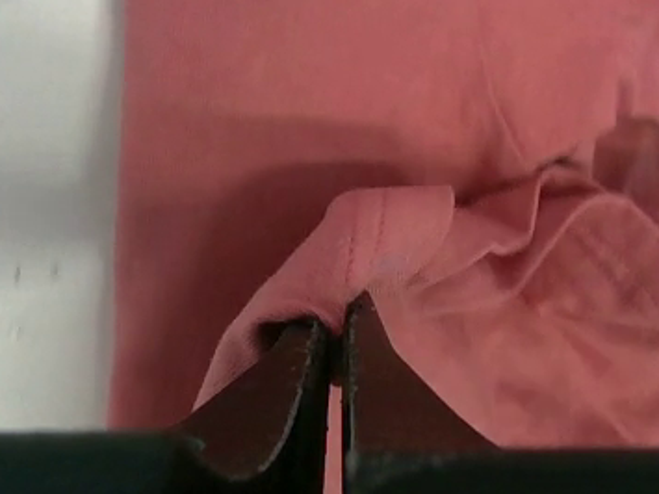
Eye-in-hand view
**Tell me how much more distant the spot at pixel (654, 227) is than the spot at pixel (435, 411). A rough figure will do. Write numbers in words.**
Eleven centimetres

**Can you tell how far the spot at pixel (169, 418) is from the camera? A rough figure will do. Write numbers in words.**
Eighteen centimetres

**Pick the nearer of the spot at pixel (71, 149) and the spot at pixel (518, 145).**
The spot at pixel (71, 149)

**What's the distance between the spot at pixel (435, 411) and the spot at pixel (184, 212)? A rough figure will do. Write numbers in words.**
Nine centimetres

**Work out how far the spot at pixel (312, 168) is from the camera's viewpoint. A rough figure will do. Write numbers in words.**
Seventeen centimetres

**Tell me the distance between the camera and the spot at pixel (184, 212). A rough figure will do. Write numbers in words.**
Seventeen centimetres

